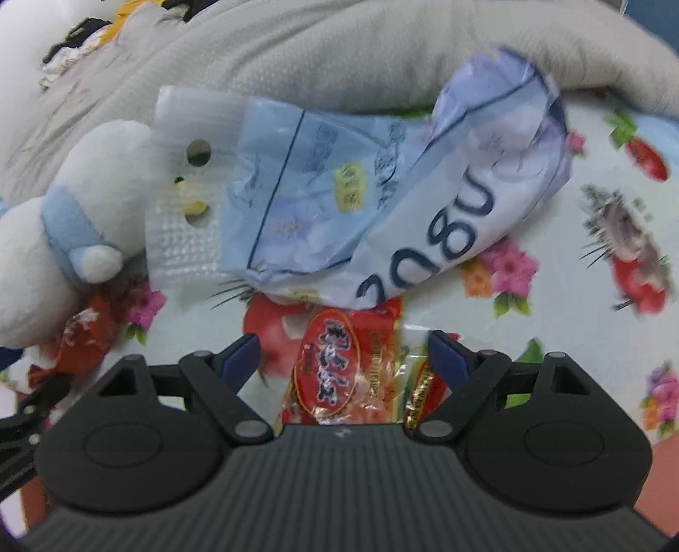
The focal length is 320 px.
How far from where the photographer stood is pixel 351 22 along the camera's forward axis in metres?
0.22

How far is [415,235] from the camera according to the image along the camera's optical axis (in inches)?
6.02

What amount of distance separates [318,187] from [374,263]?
0.07 metres

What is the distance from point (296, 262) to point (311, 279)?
0.01 meters

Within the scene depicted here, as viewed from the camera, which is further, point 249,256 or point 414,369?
point 249,256

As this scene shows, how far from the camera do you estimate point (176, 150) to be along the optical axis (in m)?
0.19

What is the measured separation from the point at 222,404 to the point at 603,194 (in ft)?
0.98

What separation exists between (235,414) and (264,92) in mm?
228

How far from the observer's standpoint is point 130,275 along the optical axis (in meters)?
0.22

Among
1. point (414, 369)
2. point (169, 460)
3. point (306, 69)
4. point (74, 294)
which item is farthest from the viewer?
point (306, 69)

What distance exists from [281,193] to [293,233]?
0.112 feet

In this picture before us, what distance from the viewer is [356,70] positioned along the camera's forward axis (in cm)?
22.8

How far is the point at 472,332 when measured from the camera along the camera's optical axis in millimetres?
166

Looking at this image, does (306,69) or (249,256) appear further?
(306,69)

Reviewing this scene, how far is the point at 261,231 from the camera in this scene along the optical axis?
180 millimetres

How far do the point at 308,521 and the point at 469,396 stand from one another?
0.160ft

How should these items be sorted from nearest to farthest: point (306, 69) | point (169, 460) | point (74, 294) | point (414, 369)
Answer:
point (169, 460), point (414, 369), point (74, 294), point (306, 69)

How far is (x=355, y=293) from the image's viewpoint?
162 mm

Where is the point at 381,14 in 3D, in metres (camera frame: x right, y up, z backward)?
(0.034, 0.232, -0.225)

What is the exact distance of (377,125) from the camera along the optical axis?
20.7cm

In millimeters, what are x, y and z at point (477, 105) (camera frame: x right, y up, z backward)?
(69, 82, -139)

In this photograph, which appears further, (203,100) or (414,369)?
(203,100)

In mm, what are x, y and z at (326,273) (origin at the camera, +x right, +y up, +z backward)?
(-10, -6, -166)
